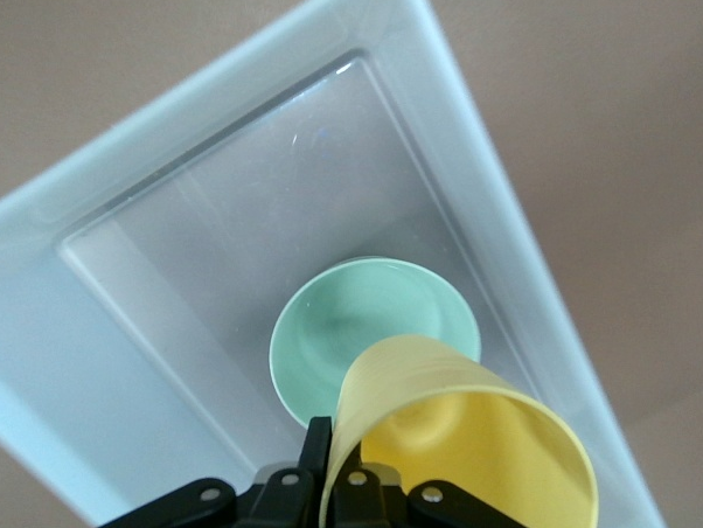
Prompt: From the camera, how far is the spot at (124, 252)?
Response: It's about 27.8 cm away.

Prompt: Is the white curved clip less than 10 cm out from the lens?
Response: This image doesn't seem to have a white curved clip in it.

